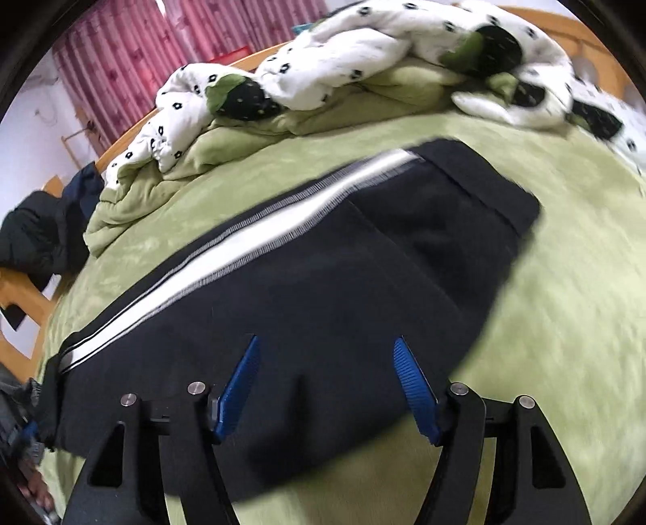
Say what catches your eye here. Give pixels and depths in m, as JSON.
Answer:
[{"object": "rumpled duvet", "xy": [323, 73], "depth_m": 0.334}]

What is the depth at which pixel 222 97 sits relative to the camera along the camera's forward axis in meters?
0.416

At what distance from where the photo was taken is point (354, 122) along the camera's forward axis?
45.1 centimetres

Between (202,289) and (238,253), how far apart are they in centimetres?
5.5

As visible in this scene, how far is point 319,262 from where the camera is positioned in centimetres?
21.7

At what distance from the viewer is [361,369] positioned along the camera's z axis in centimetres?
15.4

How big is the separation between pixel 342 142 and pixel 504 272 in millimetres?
354

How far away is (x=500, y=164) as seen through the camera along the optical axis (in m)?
0.251

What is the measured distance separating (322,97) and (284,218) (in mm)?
317

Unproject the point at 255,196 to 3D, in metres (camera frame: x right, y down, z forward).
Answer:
(-0.110, -0.120, 0.356)

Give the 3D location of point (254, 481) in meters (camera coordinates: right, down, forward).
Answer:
(-0.049, 0.139, 0.119)

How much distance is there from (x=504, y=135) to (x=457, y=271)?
34.1 centimetres

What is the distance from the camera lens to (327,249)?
0.734 feet

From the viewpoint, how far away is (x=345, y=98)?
428 millimetres

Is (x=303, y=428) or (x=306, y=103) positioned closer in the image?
(x=303, y=428)

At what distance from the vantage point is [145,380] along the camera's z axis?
0.183 m

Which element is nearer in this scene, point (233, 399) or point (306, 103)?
point (233, 399)

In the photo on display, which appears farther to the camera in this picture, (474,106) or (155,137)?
(155,137)
